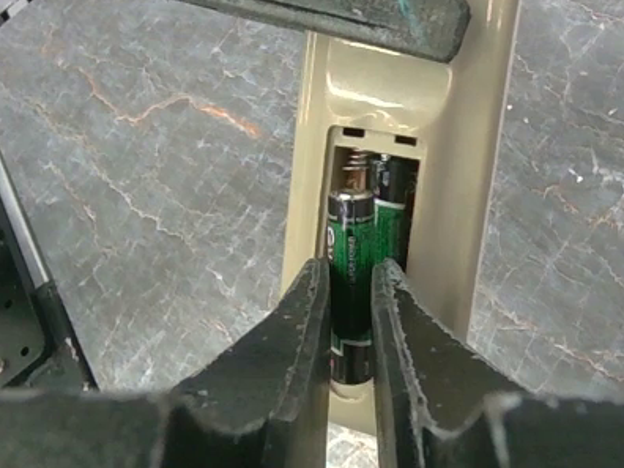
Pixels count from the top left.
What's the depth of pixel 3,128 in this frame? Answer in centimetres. Close to 54.9 centimetres.
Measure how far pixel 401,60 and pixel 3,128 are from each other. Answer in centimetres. Roughly 48.1 centimetres in a straight line.
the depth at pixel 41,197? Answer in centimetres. It's 50.0 centimetres away.
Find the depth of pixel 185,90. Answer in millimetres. Somewhere near 488 millimetres.
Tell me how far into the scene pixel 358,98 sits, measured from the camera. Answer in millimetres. I'd estimate 153 millimetres.
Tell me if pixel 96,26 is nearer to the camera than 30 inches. yes
